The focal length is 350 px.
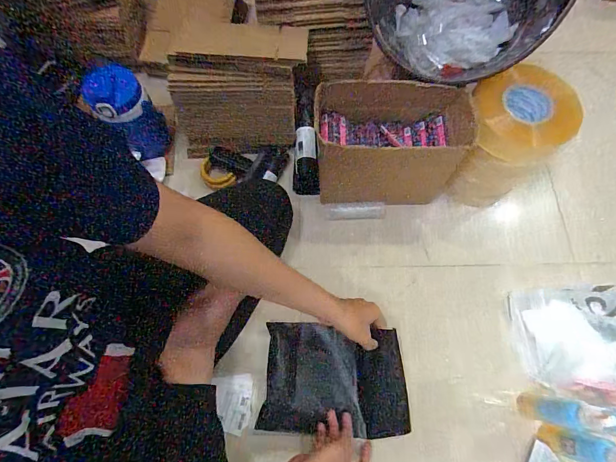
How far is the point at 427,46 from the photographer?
742 mm

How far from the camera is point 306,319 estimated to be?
2.211ft

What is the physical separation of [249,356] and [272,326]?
2.78 inches

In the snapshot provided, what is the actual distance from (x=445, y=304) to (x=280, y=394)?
15.06 inches

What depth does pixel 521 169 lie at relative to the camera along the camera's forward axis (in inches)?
25.95

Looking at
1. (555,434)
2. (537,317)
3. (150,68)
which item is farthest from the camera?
(150,68)

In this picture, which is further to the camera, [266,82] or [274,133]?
[274,133]

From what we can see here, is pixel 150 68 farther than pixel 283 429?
Yes

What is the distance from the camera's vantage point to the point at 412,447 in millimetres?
630

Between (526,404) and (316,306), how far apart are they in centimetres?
45.7

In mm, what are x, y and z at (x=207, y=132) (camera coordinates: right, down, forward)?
(-222, -217, 760)

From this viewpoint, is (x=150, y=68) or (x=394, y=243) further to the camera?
(x=150, y=68)

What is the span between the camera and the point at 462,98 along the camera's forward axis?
63.5 centimetres

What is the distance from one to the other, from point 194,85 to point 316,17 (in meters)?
0.285

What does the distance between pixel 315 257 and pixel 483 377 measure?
40.9 cm

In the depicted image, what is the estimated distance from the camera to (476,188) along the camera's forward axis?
735 mm

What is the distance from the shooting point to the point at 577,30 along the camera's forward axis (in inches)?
36.21

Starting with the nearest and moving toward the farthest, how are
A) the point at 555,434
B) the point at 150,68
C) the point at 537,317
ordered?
the point at 555,434 < the point at 537,317 < the point at 150,68

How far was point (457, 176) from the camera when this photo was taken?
0.708 m

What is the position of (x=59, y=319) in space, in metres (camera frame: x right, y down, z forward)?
(-0.240, 0.085, 0.333)

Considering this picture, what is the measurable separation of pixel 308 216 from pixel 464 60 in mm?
493

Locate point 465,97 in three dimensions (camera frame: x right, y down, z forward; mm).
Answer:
(287, -244, 632)

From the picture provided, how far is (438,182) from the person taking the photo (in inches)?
28.20
